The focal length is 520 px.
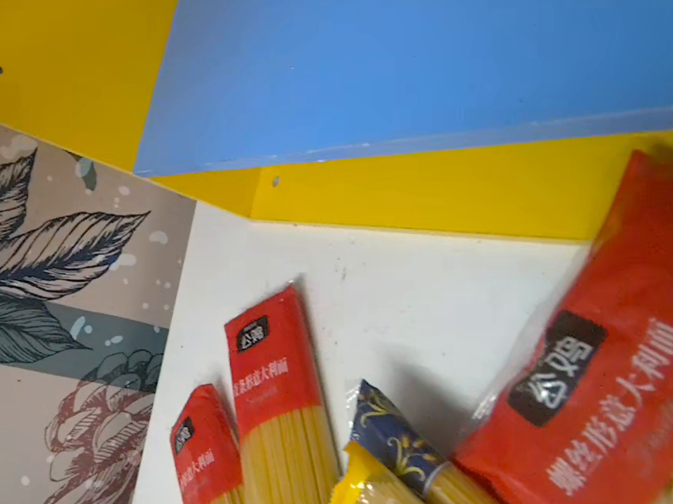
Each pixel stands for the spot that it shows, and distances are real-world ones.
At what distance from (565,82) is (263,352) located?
11.98 inches

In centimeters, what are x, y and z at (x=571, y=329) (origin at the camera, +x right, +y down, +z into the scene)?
(9.9, 3.4, 27.0)

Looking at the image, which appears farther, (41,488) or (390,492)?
(41,488)

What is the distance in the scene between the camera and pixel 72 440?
23.39 inches

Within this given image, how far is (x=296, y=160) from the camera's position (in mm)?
280

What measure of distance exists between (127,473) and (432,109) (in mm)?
624

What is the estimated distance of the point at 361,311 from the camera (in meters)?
0.411

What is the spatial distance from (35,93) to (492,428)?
15.33 inches

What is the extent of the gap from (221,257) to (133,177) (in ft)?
0.628

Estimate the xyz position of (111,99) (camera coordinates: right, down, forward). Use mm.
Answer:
(-195, -126, 428)

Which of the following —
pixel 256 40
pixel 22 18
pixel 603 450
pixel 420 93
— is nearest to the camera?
pixel 420 93

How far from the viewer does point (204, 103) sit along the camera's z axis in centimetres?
36.9

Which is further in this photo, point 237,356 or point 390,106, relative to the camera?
point 237,356

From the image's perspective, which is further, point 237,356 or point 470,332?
point 237,356

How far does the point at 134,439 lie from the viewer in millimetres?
651

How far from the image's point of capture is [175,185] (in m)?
0.475

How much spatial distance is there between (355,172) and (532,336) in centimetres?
18.2

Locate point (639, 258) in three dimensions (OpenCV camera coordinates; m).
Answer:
(0.118, 0.004, 0.259)

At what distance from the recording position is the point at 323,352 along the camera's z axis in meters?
0.426

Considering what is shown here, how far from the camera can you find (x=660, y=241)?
0.257m

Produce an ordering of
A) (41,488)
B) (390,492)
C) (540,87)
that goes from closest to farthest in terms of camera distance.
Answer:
(540,87)
(390,492)
(41,488)

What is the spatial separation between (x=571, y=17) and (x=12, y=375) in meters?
0.614

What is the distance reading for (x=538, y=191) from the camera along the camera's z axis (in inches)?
13.07
